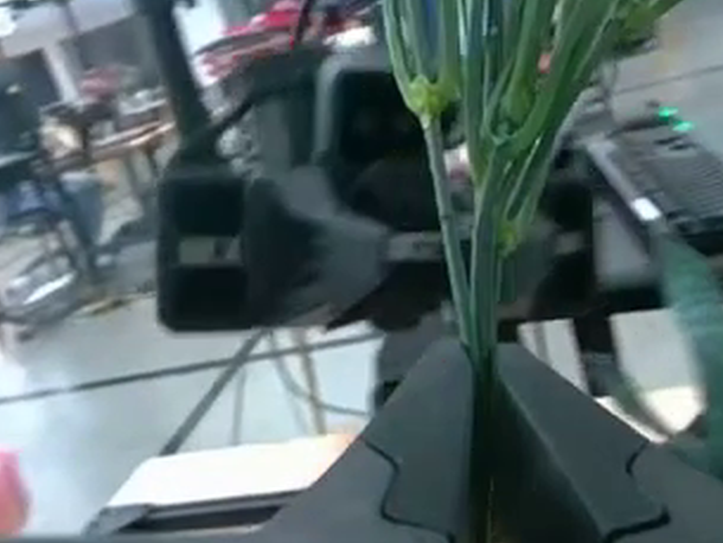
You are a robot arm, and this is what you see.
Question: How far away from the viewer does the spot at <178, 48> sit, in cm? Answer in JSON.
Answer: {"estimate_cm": 89.6}

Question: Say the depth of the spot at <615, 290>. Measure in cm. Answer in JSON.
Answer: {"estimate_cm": 78.0}

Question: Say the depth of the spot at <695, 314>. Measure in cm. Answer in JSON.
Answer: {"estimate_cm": 37.9}

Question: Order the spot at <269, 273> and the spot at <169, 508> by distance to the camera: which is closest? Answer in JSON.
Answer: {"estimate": "spot at <269, 273>"}

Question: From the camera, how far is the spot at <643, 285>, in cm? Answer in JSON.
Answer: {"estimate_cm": 76.9}

